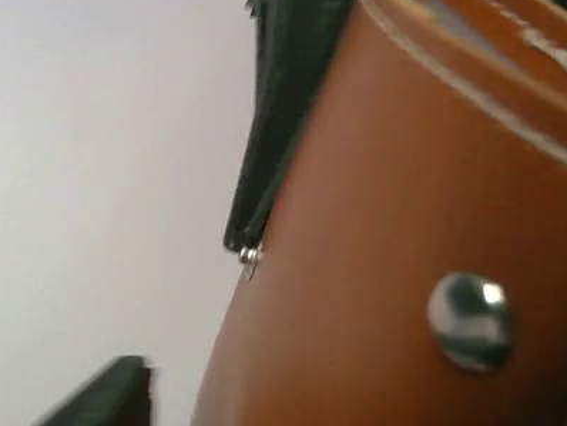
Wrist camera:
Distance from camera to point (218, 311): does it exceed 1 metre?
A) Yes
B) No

B) No

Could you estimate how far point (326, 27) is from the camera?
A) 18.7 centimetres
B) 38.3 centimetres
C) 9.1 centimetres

C) 9.1 centimetres

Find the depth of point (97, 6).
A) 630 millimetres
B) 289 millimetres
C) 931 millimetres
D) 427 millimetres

A) 630 millimetres

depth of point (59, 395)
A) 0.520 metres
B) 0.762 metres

A) 0.520 metres

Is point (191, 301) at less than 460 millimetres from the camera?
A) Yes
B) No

B) No

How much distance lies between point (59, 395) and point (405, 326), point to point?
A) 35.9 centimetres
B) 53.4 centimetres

B) 53.4 centimetres

